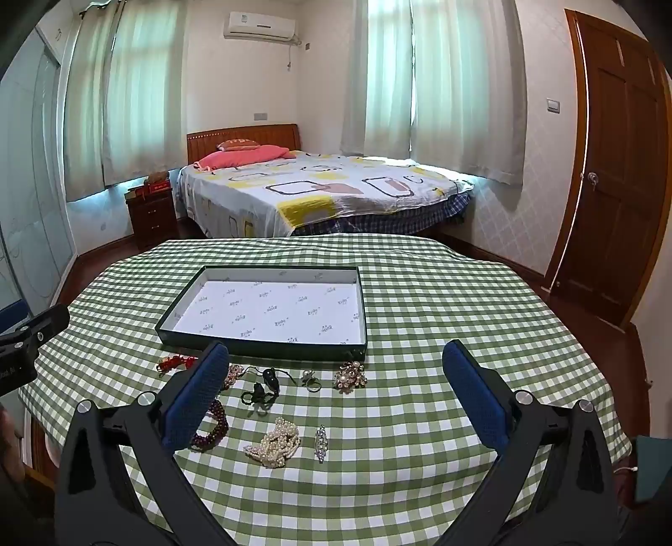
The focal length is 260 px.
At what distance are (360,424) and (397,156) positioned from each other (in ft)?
6.544

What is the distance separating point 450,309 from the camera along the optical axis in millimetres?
442

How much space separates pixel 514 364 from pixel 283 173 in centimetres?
143.2

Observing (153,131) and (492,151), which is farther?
(153,131)

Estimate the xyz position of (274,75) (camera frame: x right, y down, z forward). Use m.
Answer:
(-0.722, -2.303, 2.341)

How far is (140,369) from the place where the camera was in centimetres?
29.3

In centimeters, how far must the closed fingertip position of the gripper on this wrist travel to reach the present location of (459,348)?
6.1

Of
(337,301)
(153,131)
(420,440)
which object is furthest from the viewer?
(153,131)

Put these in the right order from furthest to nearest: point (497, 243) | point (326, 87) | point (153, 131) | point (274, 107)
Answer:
point (274, 107), point (326, 87), point (153, 131), point (497, 243)

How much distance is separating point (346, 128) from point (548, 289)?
7.104 ft

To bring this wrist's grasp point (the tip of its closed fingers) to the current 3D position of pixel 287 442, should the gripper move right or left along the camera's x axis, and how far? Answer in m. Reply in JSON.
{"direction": "left", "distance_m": 0.054}

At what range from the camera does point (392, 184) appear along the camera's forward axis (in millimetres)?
1270

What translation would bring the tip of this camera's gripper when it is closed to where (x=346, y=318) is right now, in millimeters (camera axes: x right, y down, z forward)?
(16, 41, 294)

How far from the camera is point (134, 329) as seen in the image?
0.365m

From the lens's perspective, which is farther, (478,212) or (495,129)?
(478,212)

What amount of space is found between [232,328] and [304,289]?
0.162 metres

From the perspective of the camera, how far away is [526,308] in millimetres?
435

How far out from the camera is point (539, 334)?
364 mm

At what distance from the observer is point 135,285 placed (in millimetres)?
493

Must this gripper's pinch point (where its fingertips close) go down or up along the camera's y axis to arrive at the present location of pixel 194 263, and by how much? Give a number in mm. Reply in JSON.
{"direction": "up", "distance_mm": 57}

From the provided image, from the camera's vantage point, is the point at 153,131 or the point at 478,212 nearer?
the point at 478,212

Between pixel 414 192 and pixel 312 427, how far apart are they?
49.52 inches

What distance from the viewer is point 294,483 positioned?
189mm

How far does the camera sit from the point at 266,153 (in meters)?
2.216

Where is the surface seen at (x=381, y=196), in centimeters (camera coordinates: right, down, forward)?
(20.1, -32.7, 109.5)

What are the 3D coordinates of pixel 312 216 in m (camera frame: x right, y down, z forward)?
(-0.079, -0.184, 0.856)

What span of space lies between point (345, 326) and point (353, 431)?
0.182 m
